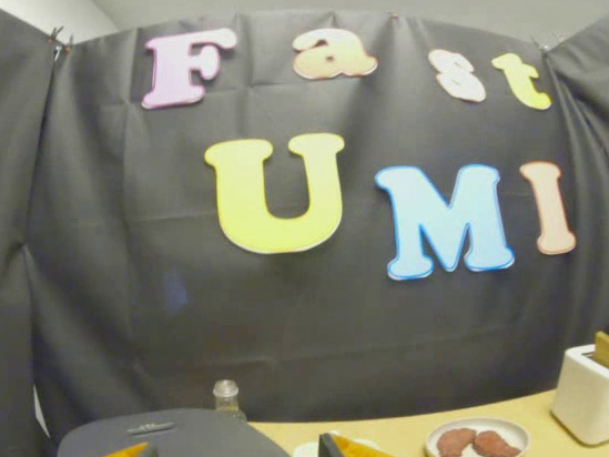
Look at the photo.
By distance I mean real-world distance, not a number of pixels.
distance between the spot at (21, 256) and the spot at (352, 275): 35.5 inches
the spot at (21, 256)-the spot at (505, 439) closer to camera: the spot at (505, 439)
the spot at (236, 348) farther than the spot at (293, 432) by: 6.8 inches
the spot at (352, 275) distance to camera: 33.3 inches
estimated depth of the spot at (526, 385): 32.0 inches
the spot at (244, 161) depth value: 35.1 inches
